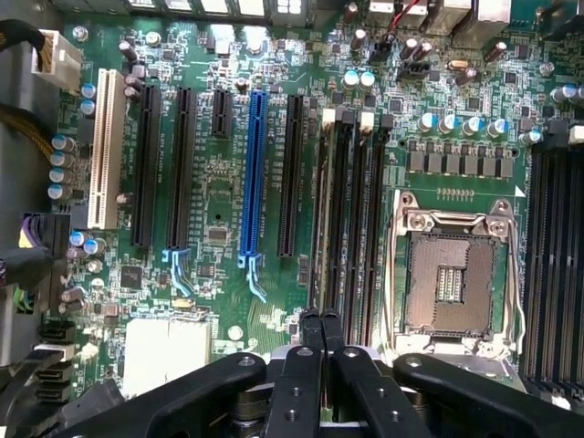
Operator: If a vertical line is drawn on the image halfway between the thin strip and the empty processor socket, is the thin strip to its left or right?
Robot: left
Operator: Pulling the empty processor socket toward the side edge of the photo it's farthest from: left or right?
Robot: left
